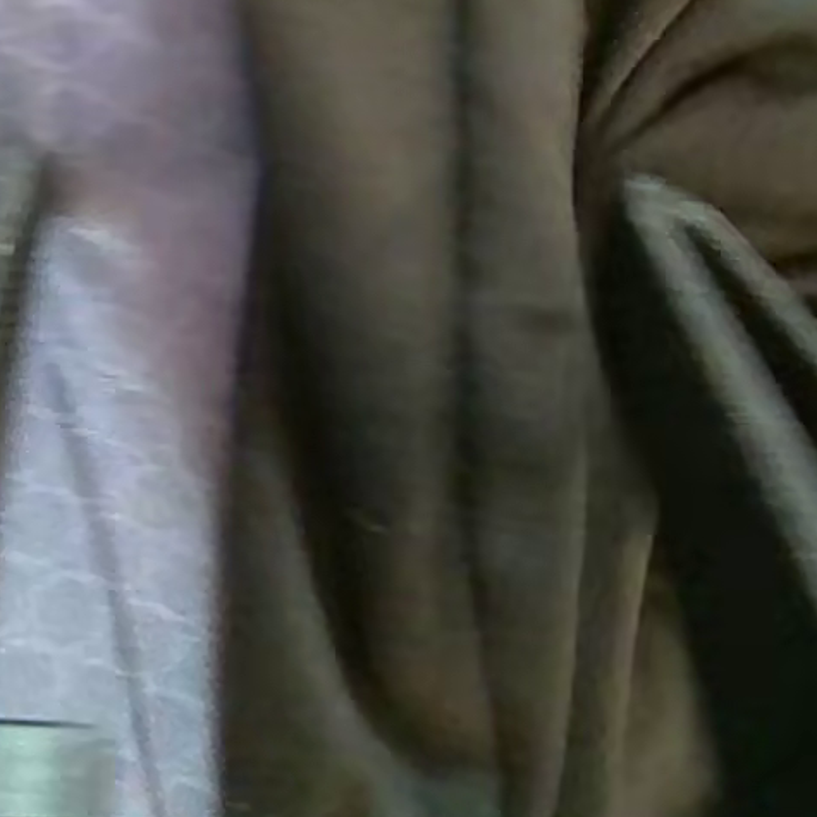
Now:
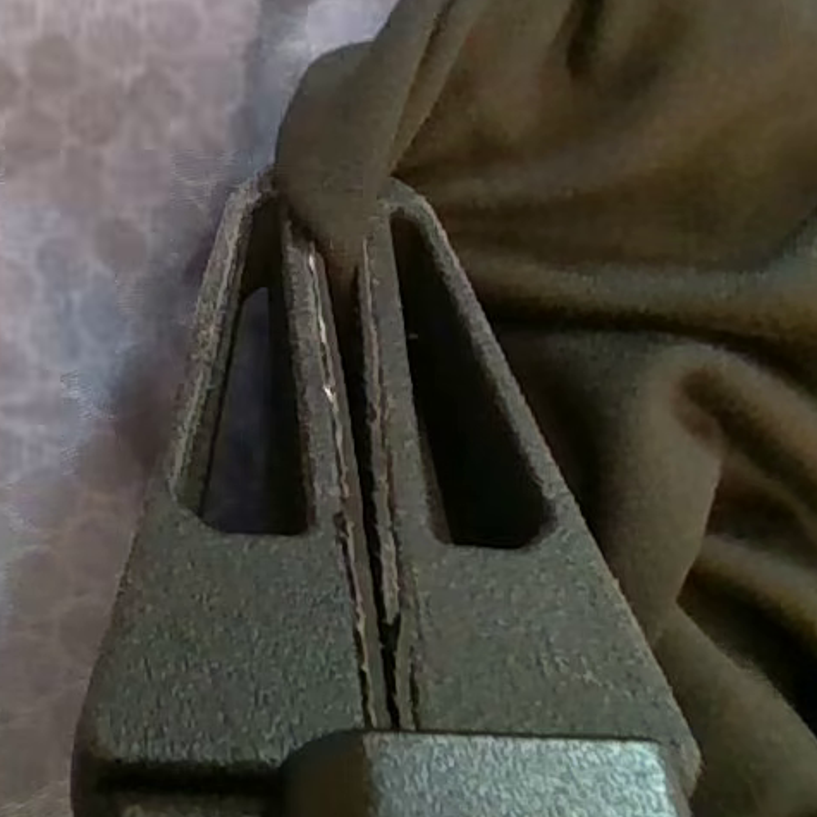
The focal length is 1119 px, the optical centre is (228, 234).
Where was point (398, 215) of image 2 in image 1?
on the gripper
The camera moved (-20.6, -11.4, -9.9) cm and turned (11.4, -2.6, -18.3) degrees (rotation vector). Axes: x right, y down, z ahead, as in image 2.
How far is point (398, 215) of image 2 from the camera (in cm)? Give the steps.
Same point in image 1: it moves with the camera, so can't triangulate
Depth ≈ 11.6 cm
